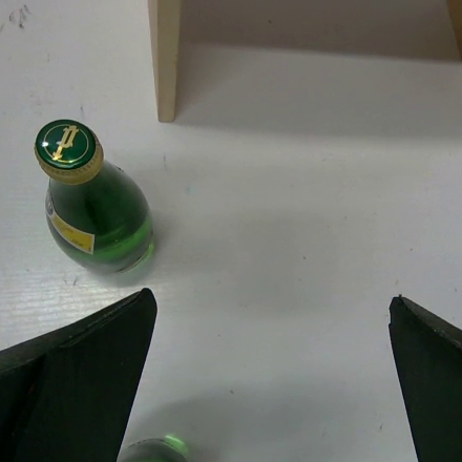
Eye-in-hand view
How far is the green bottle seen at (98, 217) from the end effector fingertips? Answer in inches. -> 5.7
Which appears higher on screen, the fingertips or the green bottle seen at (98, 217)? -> the green bottle seen at (98, 217)
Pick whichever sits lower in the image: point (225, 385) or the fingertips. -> point (225, 385)
